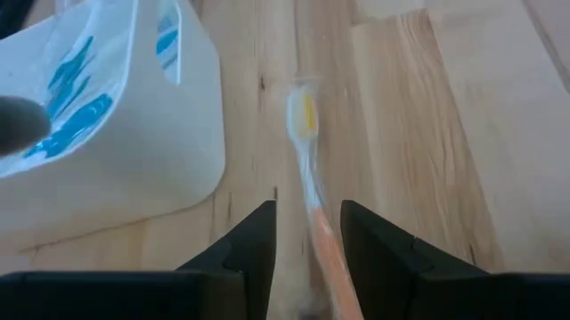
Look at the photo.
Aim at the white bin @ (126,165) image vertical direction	up
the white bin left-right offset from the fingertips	0.069 m to the left
